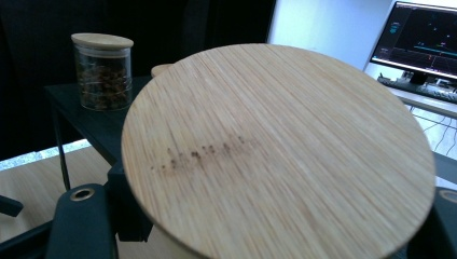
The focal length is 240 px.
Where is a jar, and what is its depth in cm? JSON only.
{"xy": [101, 50], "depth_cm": 26.8}
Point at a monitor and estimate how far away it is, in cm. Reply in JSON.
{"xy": [416, 45], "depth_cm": 138.8}
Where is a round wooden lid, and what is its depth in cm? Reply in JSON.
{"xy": [249, 186], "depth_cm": 5.2}
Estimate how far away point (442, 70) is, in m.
1.371
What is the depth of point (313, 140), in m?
0.061
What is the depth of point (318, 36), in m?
1.577
